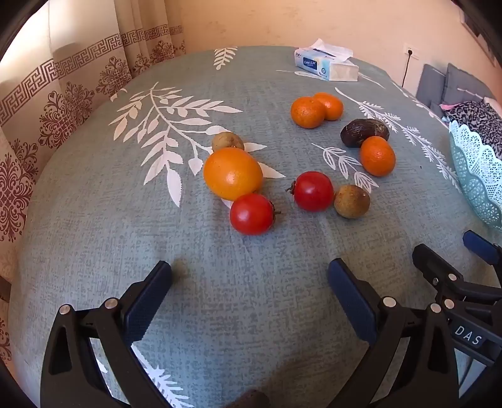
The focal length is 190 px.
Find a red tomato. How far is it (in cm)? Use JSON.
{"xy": [251, 213], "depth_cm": 11.2}
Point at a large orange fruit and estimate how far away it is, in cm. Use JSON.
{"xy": [232, 174], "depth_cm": 12.3}
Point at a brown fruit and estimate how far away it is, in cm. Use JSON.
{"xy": [351, 199], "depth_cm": 11.8}
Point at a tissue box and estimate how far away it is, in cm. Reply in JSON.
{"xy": [319, 62], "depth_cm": 28.6}
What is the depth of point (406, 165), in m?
0.165
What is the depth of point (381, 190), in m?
0.146
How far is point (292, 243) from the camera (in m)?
0.120
